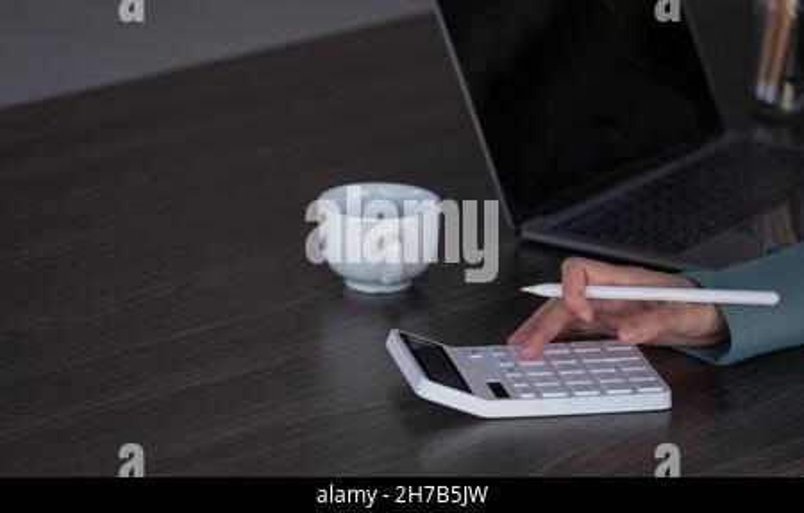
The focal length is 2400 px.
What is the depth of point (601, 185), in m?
1.860
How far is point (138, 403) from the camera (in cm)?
149.1
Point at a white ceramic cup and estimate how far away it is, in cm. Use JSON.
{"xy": [379, 233], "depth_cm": 161.6}
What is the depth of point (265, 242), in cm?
175.6
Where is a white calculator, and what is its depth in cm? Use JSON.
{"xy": [529, 379], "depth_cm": 150.3}
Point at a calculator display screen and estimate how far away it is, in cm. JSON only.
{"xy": [435, 361], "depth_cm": 151.9}
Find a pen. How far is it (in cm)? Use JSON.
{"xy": [663, 294], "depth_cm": 153.7}
